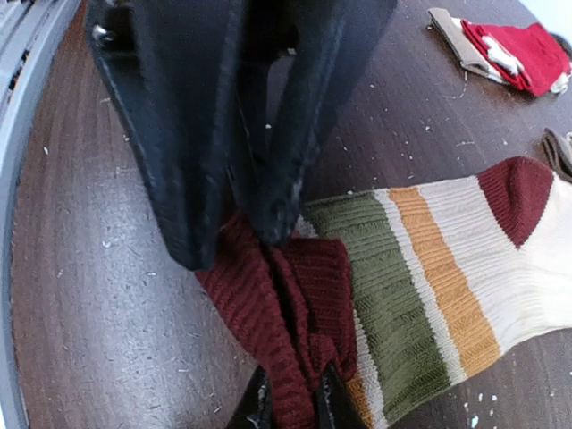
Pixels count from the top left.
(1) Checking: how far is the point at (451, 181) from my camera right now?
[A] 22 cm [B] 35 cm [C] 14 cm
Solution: C
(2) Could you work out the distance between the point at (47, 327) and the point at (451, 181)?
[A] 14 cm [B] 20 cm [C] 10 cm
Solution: B
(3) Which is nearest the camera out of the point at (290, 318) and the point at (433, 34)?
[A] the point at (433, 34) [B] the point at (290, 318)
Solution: B
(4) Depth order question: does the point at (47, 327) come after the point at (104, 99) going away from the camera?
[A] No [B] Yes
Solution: A
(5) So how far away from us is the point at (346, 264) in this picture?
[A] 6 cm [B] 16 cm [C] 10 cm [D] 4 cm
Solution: C
